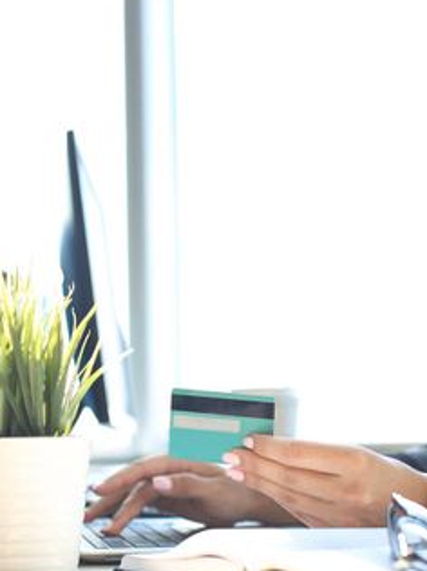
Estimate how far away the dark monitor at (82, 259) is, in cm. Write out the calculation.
Edge pixels: (67, 131), (100, 423)
Actual span: about 33.3 cm
Span in pixels = sqrt((100 - 67)^2 + (423 - 131)^2) = 294 px
Focal length: about 2130 px
Distance = focal length * actual span / span in pixels = 2130 * 33.3 / 294 = 241.3 cm
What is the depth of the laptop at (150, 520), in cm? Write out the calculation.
Edge pixels: (81, 528), (203, 528)
Actual span: about 11.1 cm
Span in pixels = 203 - 81 = 122 px
Distance = focal length * actual span / span in pixels = 2130 * 11.1 / 122 = 193.8 cm
